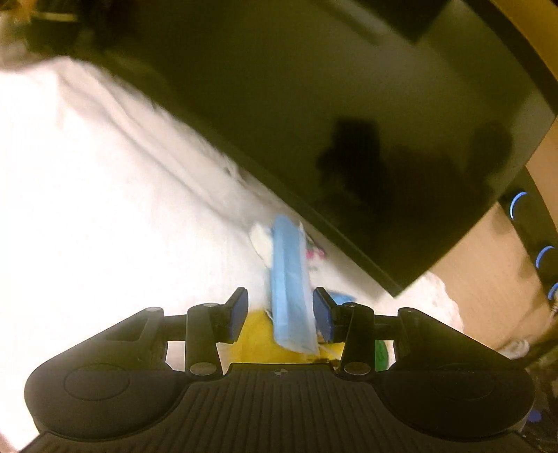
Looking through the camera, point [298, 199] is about thirty-three centimetres away.
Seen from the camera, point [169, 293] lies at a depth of twenty-one centimetres.
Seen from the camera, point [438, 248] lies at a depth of twenty-nine centimetres.
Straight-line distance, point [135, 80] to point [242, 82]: nineteen centimetres.
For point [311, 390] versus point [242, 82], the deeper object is point [242, 82].
